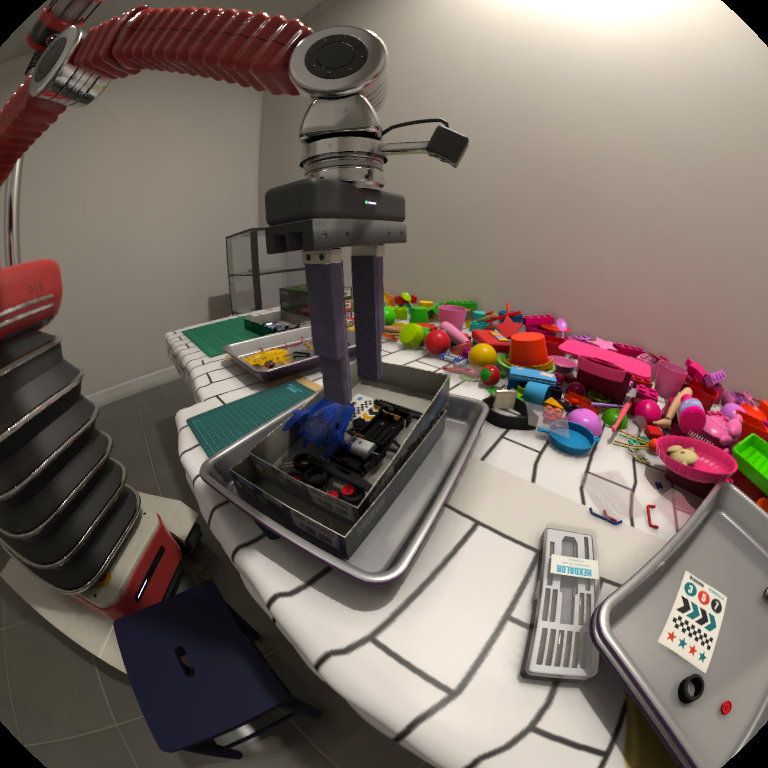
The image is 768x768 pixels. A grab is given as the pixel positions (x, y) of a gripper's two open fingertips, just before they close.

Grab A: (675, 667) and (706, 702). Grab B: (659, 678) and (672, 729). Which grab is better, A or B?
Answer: A

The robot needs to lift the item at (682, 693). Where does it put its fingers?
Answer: [[683, 666], [692, 713]]

